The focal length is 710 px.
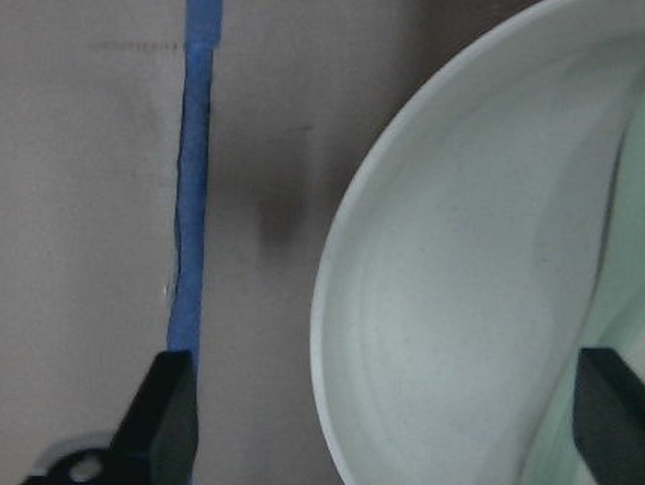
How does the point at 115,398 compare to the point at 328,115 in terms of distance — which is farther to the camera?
the point at 115,398

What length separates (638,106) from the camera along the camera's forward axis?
0.201m

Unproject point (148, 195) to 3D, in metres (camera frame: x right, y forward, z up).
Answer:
(-0.052, 0.213, 0.014)

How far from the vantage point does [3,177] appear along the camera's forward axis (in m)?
0.212

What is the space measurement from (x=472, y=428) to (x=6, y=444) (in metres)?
0.155

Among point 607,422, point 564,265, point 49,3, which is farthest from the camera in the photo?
point 564,265

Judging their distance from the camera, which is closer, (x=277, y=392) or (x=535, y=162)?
(x=535, y=162)

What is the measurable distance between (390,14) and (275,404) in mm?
128

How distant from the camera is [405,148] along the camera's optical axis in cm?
20.1

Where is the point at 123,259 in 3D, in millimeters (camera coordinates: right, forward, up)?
(-61, 220, -5)

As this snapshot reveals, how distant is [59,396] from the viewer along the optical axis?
0.771ft

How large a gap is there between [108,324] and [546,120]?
0.488 ft

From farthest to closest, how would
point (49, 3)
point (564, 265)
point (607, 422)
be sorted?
point (564, 265)
point (49, 3)
point (607, 422)

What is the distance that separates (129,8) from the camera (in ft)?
0.643

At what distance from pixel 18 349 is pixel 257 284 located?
0.080 metres

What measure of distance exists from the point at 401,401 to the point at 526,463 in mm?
49

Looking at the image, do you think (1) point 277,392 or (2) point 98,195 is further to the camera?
(1) point 277,392

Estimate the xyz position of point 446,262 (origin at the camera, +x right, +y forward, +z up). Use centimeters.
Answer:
(3.8, 21.8, -0.6)

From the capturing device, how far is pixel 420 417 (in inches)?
9.27

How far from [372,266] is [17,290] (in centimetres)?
11.1

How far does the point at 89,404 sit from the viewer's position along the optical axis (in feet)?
0.774

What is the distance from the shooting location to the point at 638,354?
0.228m

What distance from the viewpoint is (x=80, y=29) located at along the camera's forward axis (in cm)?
19.8
